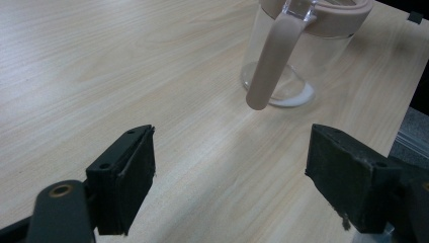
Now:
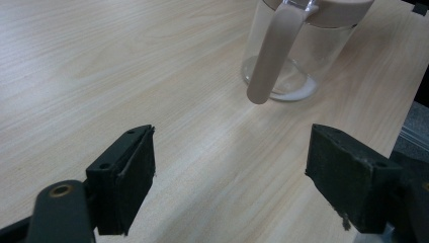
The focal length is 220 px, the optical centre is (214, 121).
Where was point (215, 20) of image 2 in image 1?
[214, 26]
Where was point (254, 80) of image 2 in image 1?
[254, 85]
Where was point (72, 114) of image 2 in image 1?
[73, 118]
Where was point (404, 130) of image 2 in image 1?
[400, 135]
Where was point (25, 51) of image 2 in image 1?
[27, 54]
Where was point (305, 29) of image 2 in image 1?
[303, 38]
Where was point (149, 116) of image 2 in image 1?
[149, 121]
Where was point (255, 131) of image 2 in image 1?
[254, 136]
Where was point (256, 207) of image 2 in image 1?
[255, 211]
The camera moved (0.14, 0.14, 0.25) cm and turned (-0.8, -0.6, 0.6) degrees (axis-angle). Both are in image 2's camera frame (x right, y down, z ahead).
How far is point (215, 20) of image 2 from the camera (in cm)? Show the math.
Same point in image 1: (214, 26)
Lens distortion: small
With the camera's turn undone = (214, 26) rotated by (0.8, 0.6, -0.6) degrees = (215, 22)
Disparity in y = 22 − 20 = 2 px, too small to triangulate
Depth by eye ≈ 28.8 cm
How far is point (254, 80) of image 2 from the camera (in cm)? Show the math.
Same point in image 1: (254, 85)
Lens distortion: small
With the camera's turn undone = (254, 85) rotated by (0.8, 0.6, -0.6) degrees = (256, 81)
Disparity in x = 256 − 254 = 2 px, too small to triangulate
Depth by eye ≈ 15.8 cm
